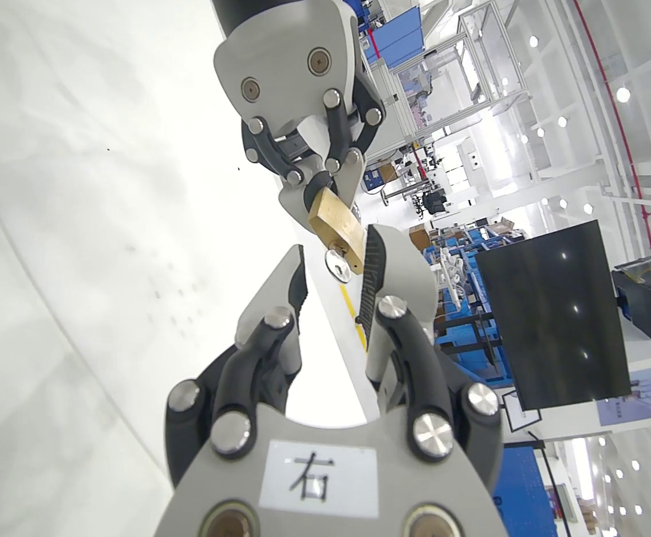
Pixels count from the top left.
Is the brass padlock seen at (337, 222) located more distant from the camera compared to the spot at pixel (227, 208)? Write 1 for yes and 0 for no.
0
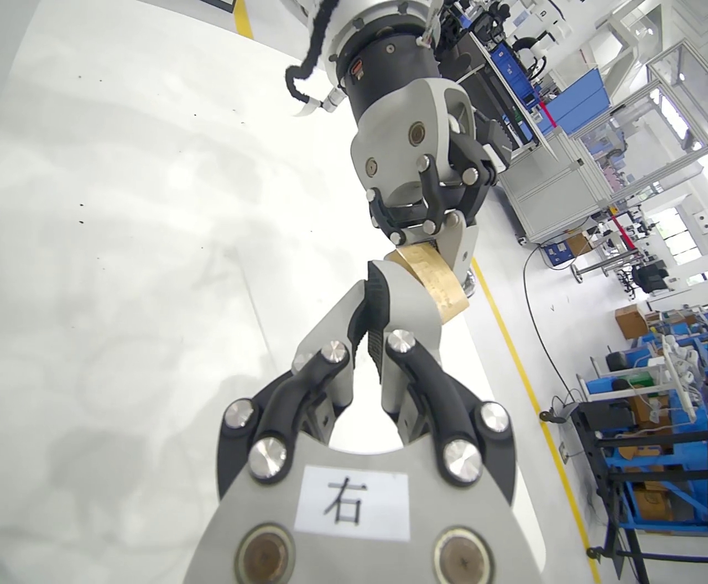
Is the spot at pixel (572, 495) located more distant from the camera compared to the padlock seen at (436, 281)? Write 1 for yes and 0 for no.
1
